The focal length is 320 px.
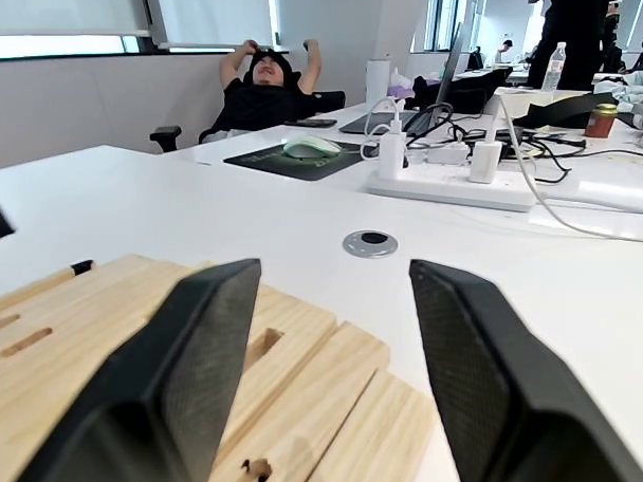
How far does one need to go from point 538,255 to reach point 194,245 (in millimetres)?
354

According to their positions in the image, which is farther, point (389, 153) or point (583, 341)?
point (389, 153)

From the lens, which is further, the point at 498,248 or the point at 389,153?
the point at 389,153

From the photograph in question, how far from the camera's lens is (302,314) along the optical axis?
0.21 m

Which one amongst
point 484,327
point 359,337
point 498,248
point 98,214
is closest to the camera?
point 484,327

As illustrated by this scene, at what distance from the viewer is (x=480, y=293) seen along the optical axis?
0.229ft

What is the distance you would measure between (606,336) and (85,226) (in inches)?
20.90

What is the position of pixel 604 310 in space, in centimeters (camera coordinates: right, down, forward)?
(21.7, 5.3, 24.1)

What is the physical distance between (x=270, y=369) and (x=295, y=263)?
14.9 cm

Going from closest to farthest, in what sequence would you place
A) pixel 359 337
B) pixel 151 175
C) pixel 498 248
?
pixel 359 337, pixel 498 248, pixel 151 175

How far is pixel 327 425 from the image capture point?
145 millimetres

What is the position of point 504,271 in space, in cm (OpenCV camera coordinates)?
(16.8, 2.8, 29.2)

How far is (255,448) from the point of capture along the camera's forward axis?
0.14 meters

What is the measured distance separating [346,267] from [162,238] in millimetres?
217

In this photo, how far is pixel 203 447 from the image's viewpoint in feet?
0.22

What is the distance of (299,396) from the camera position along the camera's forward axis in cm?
15.7

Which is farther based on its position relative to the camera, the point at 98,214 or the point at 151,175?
the point at 151,175

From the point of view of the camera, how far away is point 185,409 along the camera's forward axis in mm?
60

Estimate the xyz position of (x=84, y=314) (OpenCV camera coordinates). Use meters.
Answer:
(-0.166, 0.052, 0.224)

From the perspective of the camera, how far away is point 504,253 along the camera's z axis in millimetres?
319

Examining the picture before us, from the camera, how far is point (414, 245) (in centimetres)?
33.7

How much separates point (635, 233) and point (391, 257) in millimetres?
280

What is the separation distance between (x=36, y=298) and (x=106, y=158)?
0.56 metres
